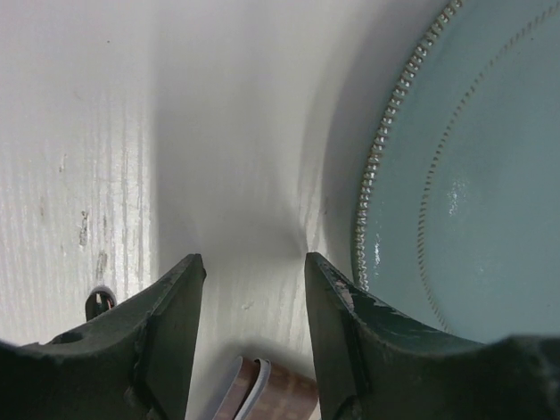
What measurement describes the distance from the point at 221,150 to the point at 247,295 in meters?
0.06

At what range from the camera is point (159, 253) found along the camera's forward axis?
0.478 ft

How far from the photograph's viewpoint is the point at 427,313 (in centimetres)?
16.4

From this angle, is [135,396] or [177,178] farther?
[177,178]

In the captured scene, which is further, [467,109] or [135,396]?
[467,109]

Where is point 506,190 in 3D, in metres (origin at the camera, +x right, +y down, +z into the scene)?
(0.089, -0.008, 0.156)

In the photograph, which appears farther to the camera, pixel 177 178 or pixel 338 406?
pixel 177 178

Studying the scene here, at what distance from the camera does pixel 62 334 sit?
70 millimetres

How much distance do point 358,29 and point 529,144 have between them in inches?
3.13

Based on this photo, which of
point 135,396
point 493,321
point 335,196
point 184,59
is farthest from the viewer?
point 493,321

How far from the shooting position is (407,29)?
5.37 inches

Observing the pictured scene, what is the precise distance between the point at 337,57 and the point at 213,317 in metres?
0.11

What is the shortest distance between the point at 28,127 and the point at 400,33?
13.3cm

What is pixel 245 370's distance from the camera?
155 mm

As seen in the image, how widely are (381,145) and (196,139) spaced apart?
6.5cm

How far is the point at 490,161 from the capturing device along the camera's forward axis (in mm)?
151

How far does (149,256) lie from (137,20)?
83 millimetres

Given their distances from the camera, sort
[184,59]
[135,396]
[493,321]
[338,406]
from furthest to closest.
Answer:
[493,321], [184,59], [338,406], [135,396]

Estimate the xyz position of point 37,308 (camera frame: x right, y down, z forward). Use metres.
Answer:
(-0.095, 0.038, 0.144)

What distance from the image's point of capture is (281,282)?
15.8 centimetres

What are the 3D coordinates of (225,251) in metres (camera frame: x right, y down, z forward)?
(-0.022, 0.016, 0.150)

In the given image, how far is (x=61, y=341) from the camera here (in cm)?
6.8

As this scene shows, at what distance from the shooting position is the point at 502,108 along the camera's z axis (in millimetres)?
145
